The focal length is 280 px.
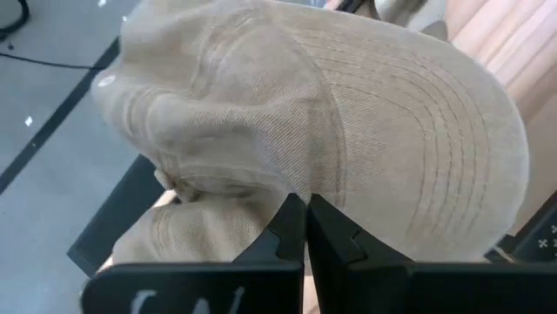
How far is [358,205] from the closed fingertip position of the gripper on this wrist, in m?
0.029

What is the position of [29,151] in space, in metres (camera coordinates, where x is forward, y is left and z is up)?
(1.452, 1.312, 0.045)

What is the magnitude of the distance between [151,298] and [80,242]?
3.204ft

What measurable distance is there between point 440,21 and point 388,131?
318mm

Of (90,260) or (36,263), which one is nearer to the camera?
(90,260)

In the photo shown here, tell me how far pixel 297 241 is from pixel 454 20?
1.496ft

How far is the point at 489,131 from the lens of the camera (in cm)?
14.0

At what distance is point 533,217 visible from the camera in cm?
35.6

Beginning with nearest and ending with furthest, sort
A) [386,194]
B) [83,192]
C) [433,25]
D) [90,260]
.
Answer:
[386,194], [433,25], [90,260], [83,192]

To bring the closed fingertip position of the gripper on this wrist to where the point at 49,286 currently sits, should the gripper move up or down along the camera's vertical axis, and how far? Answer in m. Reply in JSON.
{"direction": "down", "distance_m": 0.613}

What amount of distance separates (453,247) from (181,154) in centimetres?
14.2

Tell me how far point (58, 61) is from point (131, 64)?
177.2cm

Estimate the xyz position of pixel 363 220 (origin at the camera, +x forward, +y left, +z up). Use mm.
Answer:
(129, -38, -28)

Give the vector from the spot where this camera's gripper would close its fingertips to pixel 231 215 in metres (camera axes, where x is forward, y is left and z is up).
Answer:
(0.023, 0.033, -0.007)

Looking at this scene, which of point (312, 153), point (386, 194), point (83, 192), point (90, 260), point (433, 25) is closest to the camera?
point (312, 153)

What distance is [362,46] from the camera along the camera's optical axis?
13.4 centimetres

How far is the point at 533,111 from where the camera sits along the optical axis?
14.51 inches

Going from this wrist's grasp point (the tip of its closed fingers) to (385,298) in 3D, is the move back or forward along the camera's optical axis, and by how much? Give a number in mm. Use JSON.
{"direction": "back", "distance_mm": 67}

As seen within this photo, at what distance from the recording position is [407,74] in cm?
13.4

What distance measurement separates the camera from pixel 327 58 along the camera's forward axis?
0.128 metres

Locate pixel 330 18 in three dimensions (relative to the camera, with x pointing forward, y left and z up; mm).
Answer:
(135, -24, 68)

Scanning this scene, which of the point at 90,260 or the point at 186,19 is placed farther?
the point at 90,260

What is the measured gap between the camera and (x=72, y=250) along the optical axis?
0.804 meters

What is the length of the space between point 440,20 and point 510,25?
9.9cm

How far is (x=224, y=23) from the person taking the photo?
0.424 ft

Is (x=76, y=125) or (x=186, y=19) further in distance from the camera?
(x=76, y=125)

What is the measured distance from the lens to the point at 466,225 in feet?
0.461
